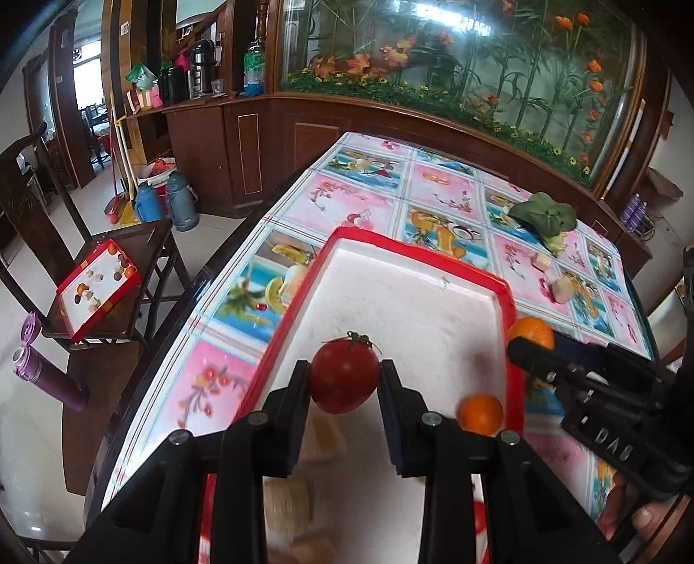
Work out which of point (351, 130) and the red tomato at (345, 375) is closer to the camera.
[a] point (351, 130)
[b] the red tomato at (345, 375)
b
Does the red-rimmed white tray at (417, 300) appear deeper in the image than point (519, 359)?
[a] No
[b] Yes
b
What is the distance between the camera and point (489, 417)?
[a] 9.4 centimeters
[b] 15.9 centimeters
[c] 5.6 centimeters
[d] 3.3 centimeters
b
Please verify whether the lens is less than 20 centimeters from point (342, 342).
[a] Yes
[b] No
a
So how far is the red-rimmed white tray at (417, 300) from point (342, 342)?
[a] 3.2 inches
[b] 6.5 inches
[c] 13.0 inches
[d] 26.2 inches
b
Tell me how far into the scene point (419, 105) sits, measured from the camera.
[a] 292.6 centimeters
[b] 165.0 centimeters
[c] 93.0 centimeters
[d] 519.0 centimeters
c
